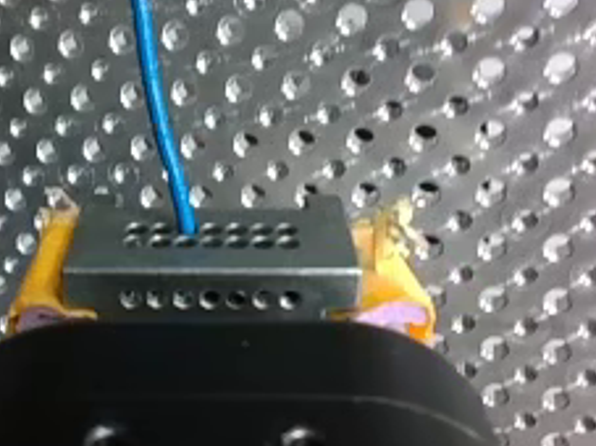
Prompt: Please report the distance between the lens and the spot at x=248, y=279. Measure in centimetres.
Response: about 11.5 cm

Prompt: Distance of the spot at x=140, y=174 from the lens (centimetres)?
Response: about 28.8 cm

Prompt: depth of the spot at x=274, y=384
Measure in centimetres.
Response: about 7.9 cm

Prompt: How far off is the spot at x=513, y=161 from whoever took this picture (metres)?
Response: about 0.259 m

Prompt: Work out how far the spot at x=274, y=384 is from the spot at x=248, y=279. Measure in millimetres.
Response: about 37 mm

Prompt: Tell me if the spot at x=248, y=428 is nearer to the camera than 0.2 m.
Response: yep

